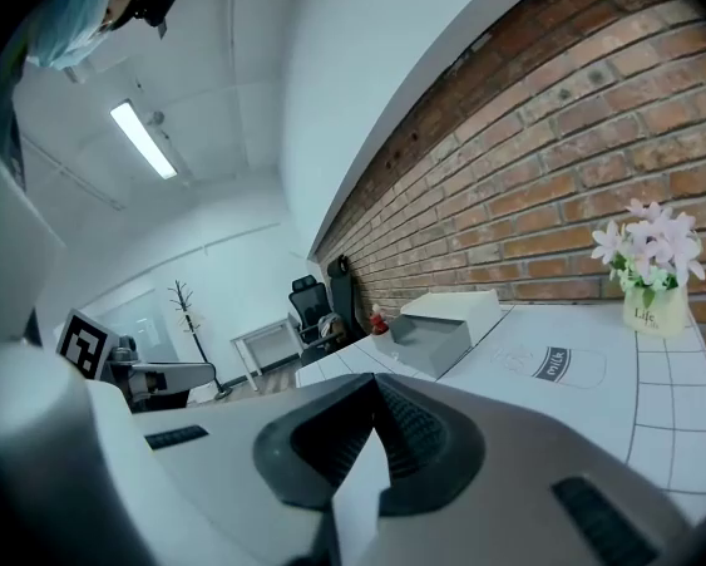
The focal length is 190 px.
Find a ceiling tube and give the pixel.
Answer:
(143, 138)

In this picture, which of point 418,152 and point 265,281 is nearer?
point 418,152

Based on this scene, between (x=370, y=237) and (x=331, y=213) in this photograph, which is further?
(x=331, y=213)

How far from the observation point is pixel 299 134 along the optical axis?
4.163 ft

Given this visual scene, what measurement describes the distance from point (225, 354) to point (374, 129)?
3452 millimetres

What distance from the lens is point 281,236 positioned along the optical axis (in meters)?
2.93

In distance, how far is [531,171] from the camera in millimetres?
283

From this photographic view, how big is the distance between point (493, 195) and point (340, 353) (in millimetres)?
653

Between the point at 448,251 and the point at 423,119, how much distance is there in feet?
1.52

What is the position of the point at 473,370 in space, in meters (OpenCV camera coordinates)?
(0.211, 0.158, 0.280)

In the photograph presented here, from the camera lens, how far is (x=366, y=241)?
3.829 feet

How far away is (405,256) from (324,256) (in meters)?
1.67

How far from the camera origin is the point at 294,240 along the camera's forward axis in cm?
296.9

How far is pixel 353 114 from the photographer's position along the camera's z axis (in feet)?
1.93

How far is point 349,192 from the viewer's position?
3.458 ft

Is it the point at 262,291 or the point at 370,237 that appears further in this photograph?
the point at 262,291

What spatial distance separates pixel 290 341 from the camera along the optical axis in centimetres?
299.5

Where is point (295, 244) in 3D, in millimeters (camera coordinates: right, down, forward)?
(-928, -621, 2972)
